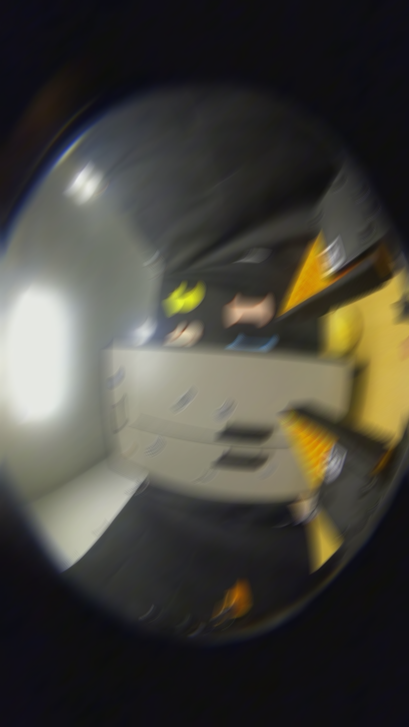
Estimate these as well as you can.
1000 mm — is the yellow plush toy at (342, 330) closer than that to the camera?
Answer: Yes
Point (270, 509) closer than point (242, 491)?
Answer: No
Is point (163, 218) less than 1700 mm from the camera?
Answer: Yes
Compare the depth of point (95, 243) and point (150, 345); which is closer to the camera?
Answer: Point (150, 345)
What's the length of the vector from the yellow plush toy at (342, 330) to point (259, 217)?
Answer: 695 mm
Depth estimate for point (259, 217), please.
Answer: 662 mm
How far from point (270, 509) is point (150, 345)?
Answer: 1514 mm
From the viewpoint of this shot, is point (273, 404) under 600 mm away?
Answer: Yes
